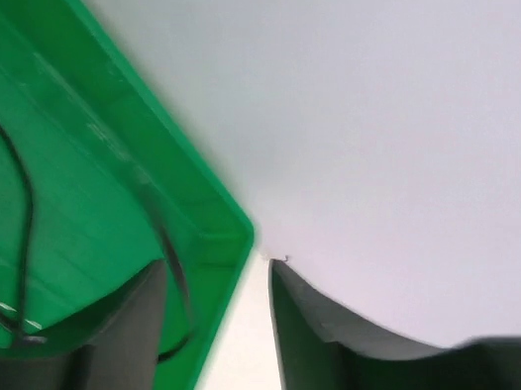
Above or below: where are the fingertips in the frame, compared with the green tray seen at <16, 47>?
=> below
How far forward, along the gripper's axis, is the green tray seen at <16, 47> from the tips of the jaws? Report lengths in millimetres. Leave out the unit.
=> 196
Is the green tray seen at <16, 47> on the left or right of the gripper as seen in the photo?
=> left
